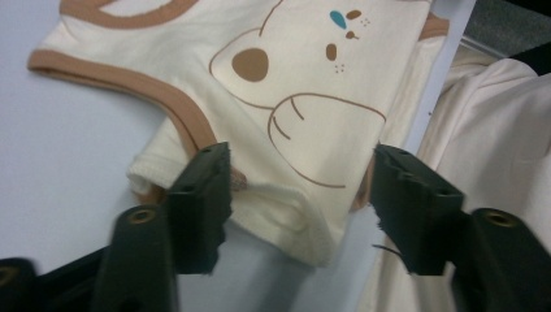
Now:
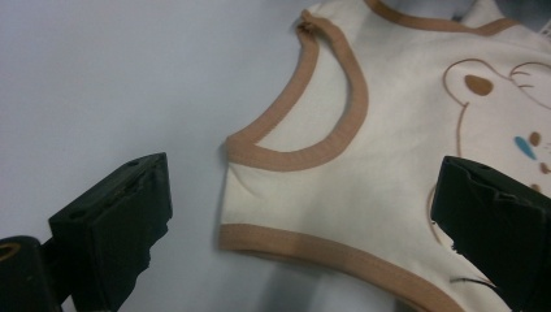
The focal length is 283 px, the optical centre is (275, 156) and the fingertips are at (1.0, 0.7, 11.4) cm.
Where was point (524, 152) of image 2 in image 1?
[336, 23]
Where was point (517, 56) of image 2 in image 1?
out of view
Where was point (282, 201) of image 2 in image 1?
[98, 46]
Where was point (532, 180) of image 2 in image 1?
[332, 41]
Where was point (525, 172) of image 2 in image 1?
[328, 35]
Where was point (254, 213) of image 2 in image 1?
[67, 49]
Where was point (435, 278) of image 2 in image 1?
[188, 88]
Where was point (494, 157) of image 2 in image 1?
[300, 23]
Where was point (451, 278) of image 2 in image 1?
[202, 90]
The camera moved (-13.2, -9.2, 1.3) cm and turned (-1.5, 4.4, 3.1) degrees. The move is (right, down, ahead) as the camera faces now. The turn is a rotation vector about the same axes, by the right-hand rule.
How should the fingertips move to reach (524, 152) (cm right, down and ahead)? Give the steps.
Same point in image 1: (336, 23)
Lens distortion: small
With the camera's turn undone = (336, 23) rotated by (1.5, -4.4, -3.1) degrees = (307, 13)
Disparity in x = 307 − 524 = -217 px
Pixels from centre = 307 − 275 = 32 px
Depth = (focal length × move right − pixels from centre × move ahead) ÷ disparity = (283 × (-13.2) − 32 × 1.3) ÷ (-217) = (-3735.6 − 41.6) ÷ (-217) = -3777.2 ÷ (-217) = 17.4 cm
Right of the camera ≈ 15.5 cm
Down from the camera ≈ -0.2 cm
From the fingertips = (right, down, depth) − fingertips = (15.5, -0.2, 17.4) − (1.0, 0.7, 11.4) = (14.5, -0.9, 6.0) cm
Would closing now pinch that exact spot? no
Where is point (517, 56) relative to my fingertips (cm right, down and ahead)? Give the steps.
Same point in image 1: out of view, so can't triangulate
Depth by eye ≈ 21.3 cm
Right of the camera ≈ 18.4 cm
Down from the camera ≈ -7.6 cm
From the fingertips = (right, down, depth) − fingertips = (18.4, -7.6, 21.3) − (1.0, 0.7, 11.4) = (17.4, -8.3, 9.9) cm
Would closing now pinch that exact spot? no
